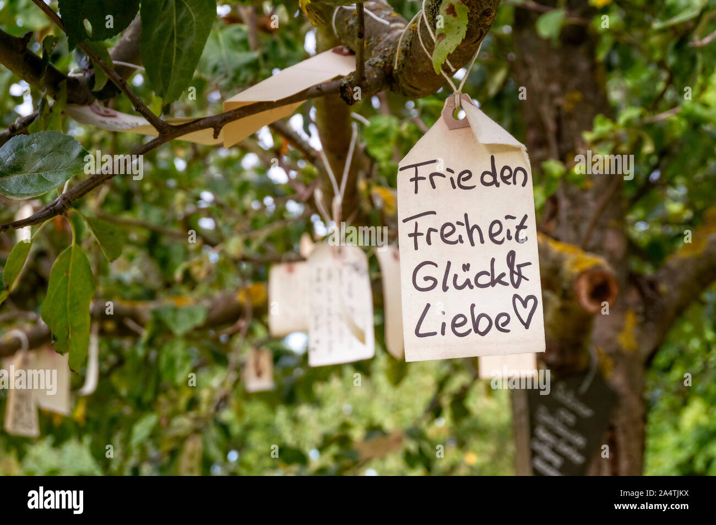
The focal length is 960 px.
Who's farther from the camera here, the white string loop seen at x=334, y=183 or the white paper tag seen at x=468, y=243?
the white string loop
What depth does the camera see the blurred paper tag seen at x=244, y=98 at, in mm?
452 millimetres
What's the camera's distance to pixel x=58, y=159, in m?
0.413 metres
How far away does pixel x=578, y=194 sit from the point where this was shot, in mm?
859 millimetres
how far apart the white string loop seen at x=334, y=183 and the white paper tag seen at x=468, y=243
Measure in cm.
22.1 centimetres
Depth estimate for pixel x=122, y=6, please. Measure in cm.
42.6 centimetres
